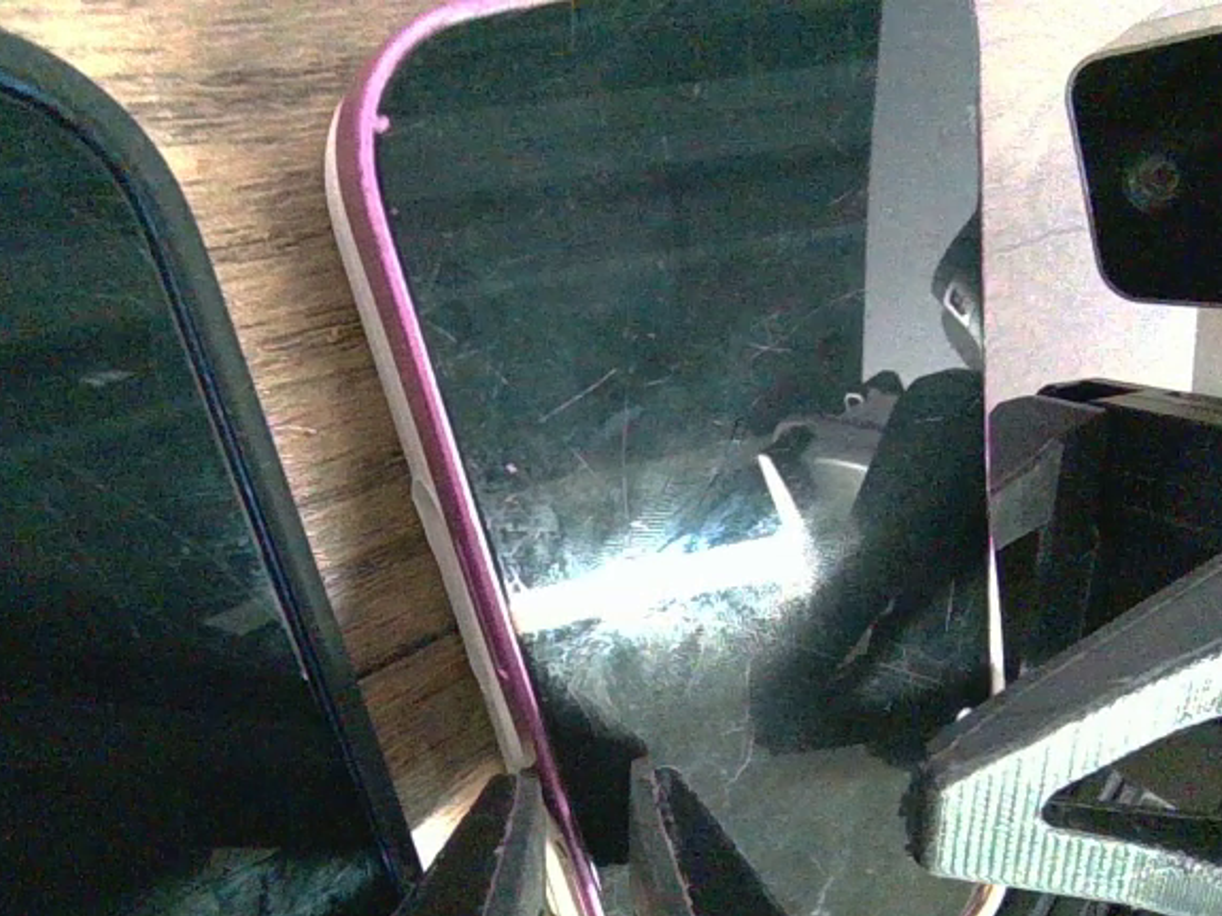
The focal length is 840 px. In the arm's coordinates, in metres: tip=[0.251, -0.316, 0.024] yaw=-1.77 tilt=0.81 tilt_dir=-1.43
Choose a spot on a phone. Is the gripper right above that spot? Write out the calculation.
Phone: at (664, 239)
Spot straight below the gripper: (585, 820)
Offset right in the picture ~ 0.009 m
Offset up in the picture ~ 0.064 m
Picture right, in the arm's axes = (cos(yaw), sin(yaw)) = (cos(-1.77), sin(-1.77)) = (-0.198, -0.980)
Picture up, in the arm's axes = (-sin(yaw), cos(yaw)) = (0.980, -0.198)
Move = offset right * picture right + offset up * picture up = 0.009 * (-0.198, -0.980) + 0.064 * (0.980, -0.198) = (0.061, -0.021) m
Goal = tip + move = (0.251, -0.316) + (0.061, -0.021) = (0.312, -0.337) m
Distance to move = sqrt(0.061**2 + (-0.021)**2) = 0.065 m
Lined up (within 0.02 m)? 0.065 >= 0.02, so no
